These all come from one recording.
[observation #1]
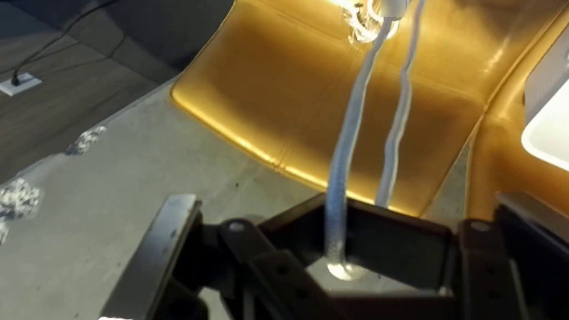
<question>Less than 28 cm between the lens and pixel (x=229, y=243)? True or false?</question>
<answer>True.</answer>
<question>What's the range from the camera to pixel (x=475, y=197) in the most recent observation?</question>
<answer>56.1 cm.</answer>
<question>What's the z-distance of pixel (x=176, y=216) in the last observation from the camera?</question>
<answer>12.1 cm.</answer>
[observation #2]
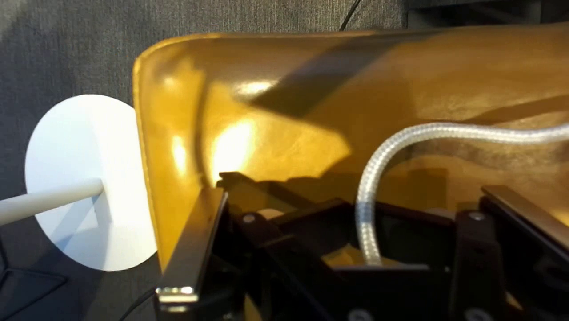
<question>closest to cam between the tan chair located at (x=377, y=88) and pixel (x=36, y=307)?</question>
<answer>The tan chair located at (x=377, y=88).</answer>
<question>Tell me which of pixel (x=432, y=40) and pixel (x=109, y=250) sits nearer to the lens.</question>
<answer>Pixel (x=432, y=40).</answer>
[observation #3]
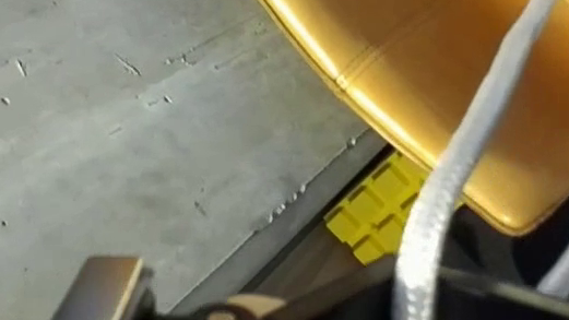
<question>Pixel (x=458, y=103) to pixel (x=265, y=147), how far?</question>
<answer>16.4 cm.</answer>
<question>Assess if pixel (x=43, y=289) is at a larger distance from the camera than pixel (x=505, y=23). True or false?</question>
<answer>False.</answer>
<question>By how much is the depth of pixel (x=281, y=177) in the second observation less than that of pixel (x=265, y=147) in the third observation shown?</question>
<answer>51.4 cm.</answer>
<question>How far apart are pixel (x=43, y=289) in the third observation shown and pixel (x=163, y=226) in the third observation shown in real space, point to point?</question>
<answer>10.8 cm.</answer>
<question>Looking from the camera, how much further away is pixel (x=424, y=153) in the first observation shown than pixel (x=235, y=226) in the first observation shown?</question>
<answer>43.2 cm.</answer>
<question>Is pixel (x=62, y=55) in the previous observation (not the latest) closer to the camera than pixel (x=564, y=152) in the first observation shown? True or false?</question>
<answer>False.</answer>
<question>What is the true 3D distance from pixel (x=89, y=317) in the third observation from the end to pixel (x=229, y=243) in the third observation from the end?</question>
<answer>37.6 cm.</answer>
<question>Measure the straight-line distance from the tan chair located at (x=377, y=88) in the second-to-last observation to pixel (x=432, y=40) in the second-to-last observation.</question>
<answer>3.4 cm.</answer>
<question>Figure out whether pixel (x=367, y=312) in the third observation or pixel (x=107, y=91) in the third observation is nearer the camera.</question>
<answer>Pixel (x=367, y=312) in the third observation.</answer>
